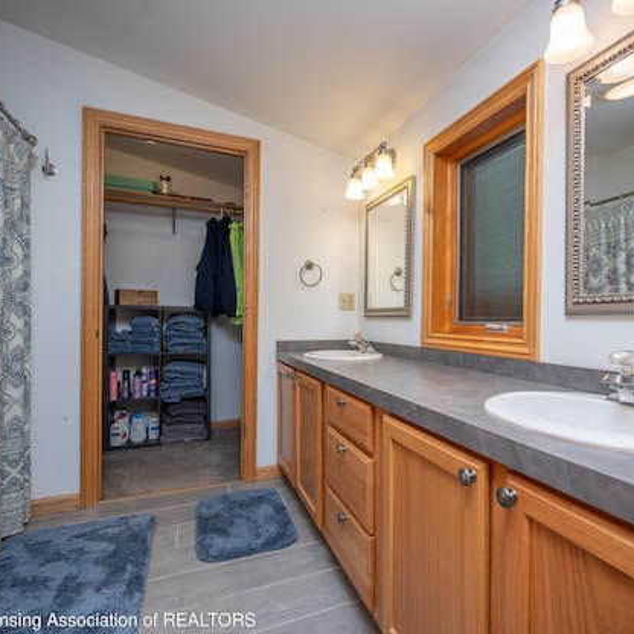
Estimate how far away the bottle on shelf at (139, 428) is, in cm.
292.0
